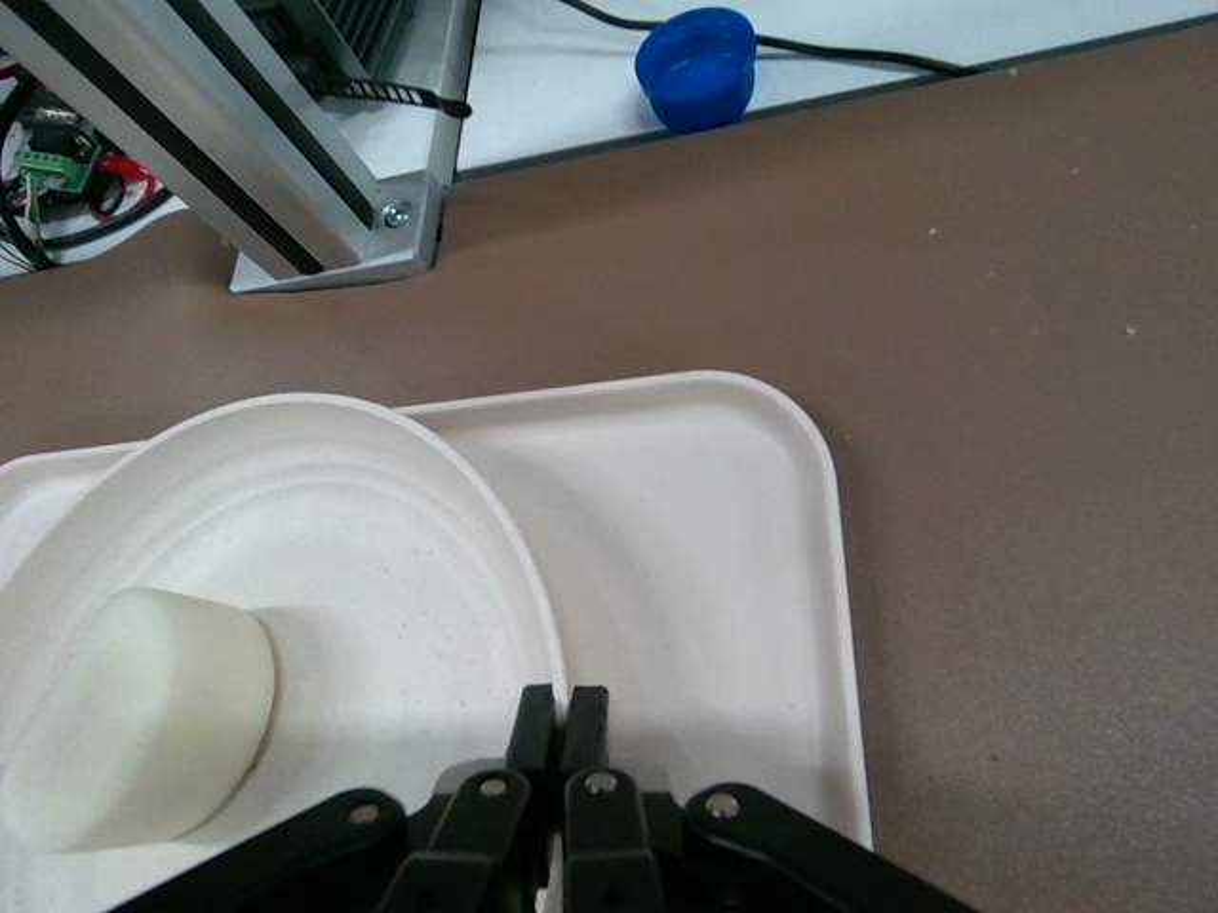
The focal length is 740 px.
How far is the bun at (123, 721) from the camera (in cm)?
17.6
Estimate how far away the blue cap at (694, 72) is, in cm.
24.7
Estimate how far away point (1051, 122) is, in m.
0.214
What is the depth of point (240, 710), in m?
0.184
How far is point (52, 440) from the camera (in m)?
0.282
